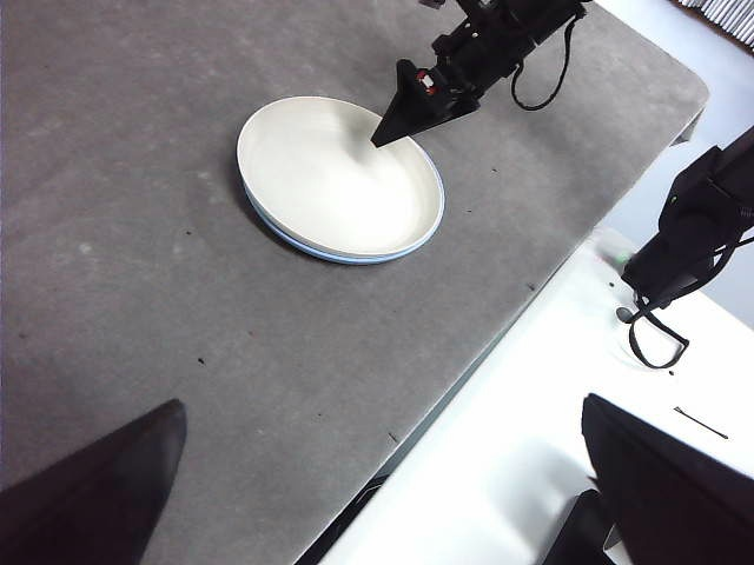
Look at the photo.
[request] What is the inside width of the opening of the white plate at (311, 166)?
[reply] 19.5 cm
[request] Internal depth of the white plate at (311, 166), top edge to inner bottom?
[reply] 2.0 cm
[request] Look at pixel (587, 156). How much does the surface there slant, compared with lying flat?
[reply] 0 degrees
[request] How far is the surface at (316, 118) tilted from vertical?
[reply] 58 degrees
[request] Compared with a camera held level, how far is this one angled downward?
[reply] 54 degrees
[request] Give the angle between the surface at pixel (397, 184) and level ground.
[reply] 4 degrees
